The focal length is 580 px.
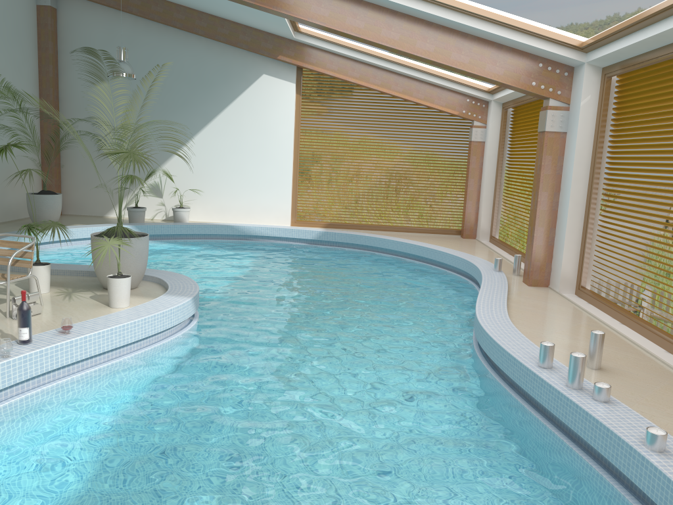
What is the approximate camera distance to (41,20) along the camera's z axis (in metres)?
12.8

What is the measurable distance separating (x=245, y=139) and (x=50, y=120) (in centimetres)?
436

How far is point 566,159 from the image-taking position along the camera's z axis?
26.2 ft

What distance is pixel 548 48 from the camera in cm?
751

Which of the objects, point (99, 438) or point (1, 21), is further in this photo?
point (1, 21)

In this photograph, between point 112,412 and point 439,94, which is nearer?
point 112,412

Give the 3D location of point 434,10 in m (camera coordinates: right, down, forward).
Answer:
(1.26, -3.09, 7.47)

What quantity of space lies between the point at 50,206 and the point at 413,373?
9245 millimetres

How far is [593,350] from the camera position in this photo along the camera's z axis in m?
5.04

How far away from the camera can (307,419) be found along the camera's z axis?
4.39 metres

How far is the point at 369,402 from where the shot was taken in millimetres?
4757

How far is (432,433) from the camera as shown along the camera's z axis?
4264 mm

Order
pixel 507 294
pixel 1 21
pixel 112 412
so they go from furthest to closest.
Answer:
pixel 1 21, pixel 507 294, pixel 112 412

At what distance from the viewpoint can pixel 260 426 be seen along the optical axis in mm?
4234

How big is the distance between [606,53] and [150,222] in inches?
390

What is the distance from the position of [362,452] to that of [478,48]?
19.6 feet

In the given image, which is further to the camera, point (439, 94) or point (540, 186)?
point (439, 94)

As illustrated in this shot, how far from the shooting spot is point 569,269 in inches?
313

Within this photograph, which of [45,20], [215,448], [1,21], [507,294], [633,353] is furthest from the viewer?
[45,20]

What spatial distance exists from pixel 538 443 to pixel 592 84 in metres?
5.24

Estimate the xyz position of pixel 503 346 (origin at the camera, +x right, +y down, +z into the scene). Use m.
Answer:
(1.52, 0.85, 5.30)

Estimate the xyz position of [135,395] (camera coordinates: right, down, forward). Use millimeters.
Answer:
(-1601, 1140, 4648)

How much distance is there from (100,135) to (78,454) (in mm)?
11192
